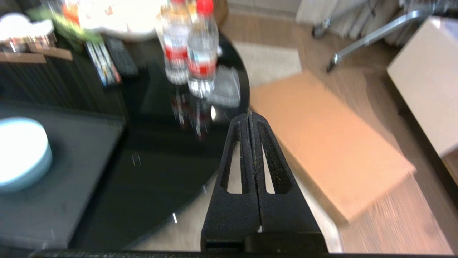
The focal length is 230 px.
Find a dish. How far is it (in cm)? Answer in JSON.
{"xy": [22, 157], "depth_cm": 38.4}
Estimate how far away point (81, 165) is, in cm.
41.2
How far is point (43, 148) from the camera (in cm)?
38.9
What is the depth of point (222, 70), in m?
0.611
